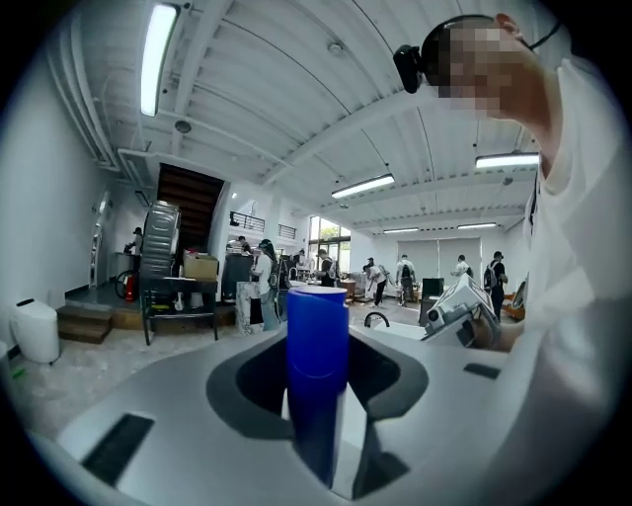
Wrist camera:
measured depth of the surface at (328, 216): 4.3 m
closer: the surface at (224, 196) or the surface at (193, 260): the surface at (193, 260)
the surface at (321, 211) depth from viewpoint: 4.0 m
measured depth of the surface at (194, 333): 1.7 m
the surface at (218, 149) or the surface at (276, 200) farther away: the surface at (276, 200)
